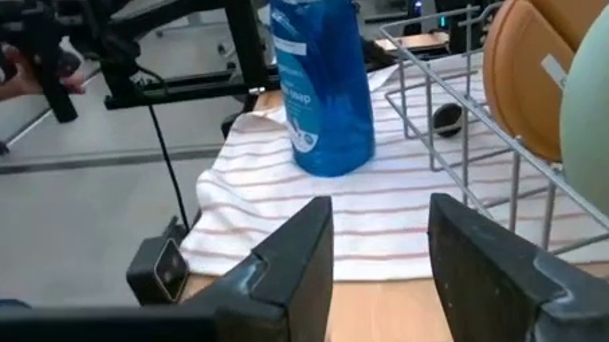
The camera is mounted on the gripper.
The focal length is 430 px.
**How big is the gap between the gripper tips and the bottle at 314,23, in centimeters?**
35.5 cm

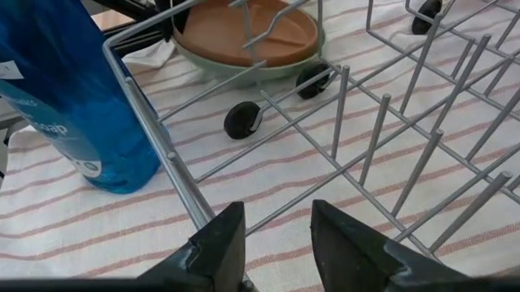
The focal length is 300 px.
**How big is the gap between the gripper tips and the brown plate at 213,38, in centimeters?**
29.7 cm

